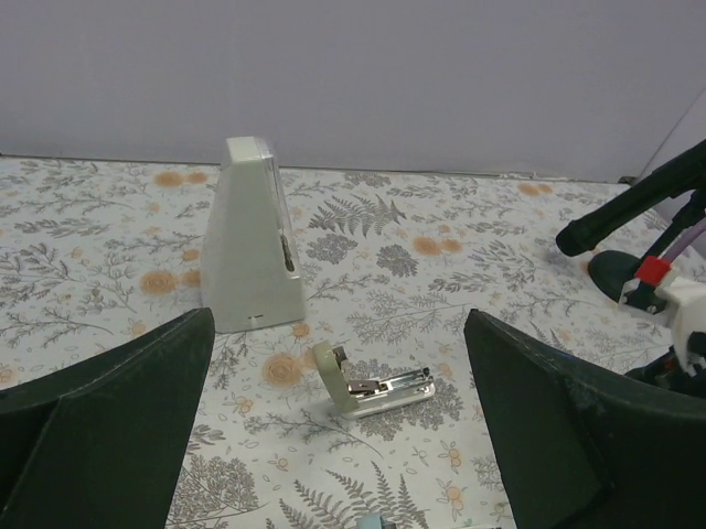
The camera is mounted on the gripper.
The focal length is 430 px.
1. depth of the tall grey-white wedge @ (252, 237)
About 16 in
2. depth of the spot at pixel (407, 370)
About 19 in
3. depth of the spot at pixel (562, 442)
About 3 in
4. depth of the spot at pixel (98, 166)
About 25 in
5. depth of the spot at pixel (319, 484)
About 15 in
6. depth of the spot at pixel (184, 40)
About 22 in
